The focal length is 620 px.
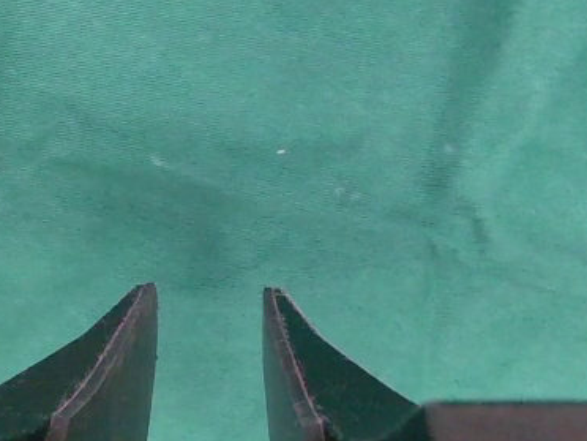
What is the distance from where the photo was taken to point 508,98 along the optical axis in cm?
17.1

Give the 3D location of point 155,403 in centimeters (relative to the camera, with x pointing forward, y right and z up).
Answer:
(19.4, -4.4, -5.8)

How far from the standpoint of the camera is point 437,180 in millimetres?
177

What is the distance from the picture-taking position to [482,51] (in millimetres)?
166

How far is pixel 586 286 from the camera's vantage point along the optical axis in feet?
0.643

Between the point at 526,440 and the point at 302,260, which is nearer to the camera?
the point at 526,440

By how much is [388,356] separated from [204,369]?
5.8 cm

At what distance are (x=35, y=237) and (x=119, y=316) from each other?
0.065 meters

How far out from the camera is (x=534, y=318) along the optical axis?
0.198 metres

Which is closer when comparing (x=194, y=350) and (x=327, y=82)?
(x=327, y=82)

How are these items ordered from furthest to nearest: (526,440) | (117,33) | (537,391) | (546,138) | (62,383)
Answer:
(537,391) → (546,138) → (117,33) → (62,383) → (526,440)

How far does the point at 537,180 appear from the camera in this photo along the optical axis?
18.1cm

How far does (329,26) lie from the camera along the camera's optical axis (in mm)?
159

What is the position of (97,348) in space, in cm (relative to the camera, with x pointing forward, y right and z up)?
(10.1, -3.3, -2.1)

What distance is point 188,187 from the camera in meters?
0.169

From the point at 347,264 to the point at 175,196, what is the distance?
54mm

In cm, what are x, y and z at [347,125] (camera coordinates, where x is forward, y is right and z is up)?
(16.9, 1.4, 2.5)

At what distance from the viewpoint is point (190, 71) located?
0.519ft

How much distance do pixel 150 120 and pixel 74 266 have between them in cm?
4.8

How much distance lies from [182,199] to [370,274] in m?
0.060

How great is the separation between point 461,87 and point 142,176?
89mm

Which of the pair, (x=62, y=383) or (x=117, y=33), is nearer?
(x=62, y=383)

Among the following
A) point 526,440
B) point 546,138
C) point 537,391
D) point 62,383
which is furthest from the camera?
point 537,391
